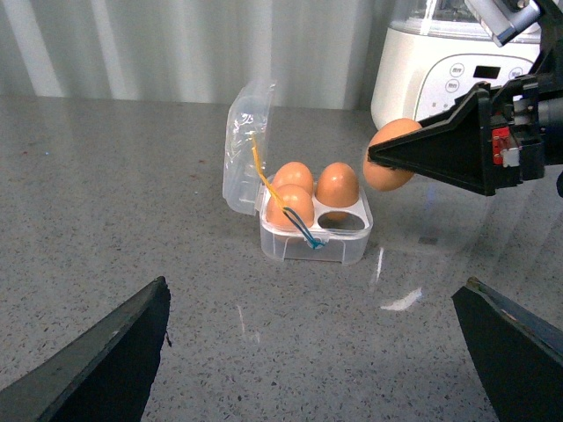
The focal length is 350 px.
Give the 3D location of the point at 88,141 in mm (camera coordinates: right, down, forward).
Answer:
(-291, -113, 525)

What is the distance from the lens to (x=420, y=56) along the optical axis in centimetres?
44.6

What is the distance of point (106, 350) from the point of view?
0.07 metres

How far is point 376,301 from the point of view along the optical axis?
0.901ft

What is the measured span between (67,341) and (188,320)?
7.9 centimetres

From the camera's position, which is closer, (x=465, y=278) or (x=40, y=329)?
(x=40, y=329)

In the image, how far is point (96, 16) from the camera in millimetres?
635

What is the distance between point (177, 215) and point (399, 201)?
0.25 m

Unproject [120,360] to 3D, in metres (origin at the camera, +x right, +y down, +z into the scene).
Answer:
(-0.034, 0.031, 0.075)

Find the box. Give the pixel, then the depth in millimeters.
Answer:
[299,249], 300 millimeters

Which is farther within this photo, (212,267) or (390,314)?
(212,267)

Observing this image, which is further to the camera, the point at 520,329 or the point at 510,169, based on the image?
the point at 510,169

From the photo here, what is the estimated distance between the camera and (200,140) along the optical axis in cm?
54.5

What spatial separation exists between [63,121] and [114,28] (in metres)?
0.20

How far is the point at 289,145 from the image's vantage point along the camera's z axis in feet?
1.79

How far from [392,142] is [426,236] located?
0.16m

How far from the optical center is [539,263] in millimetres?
326

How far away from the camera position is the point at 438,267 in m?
0.31
